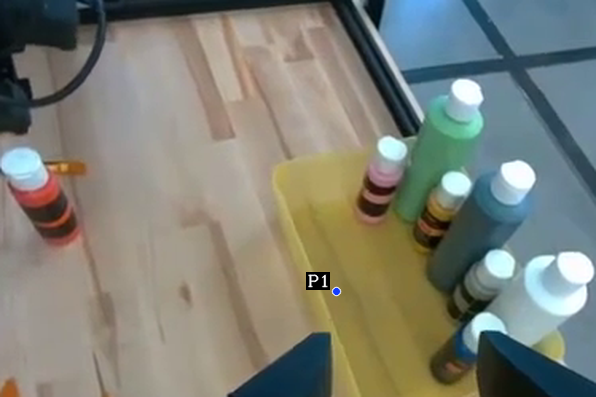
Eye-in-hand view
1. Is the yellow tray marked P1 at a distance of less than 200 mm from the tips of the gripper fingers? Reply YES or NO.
NO
